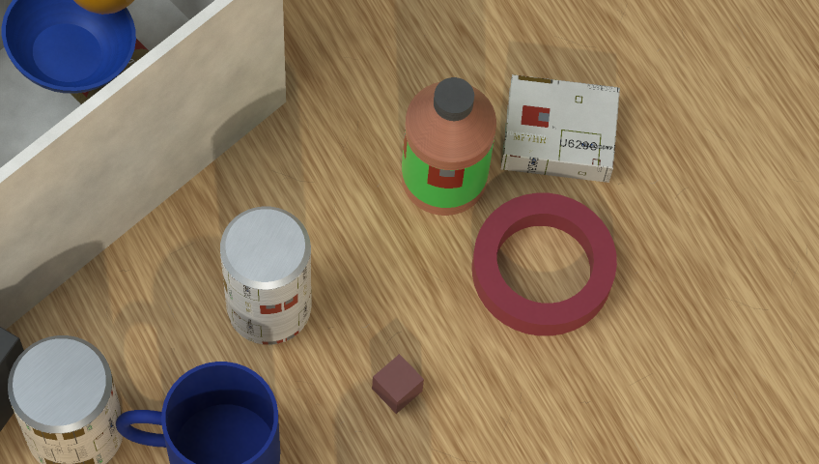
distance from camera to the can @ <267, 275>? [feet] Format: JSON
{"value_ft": 5.0}

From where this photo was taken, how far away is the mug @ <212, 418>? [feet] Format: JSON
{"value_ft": 5.3}

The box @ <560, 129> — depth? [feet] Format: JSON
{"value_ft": 5.6}

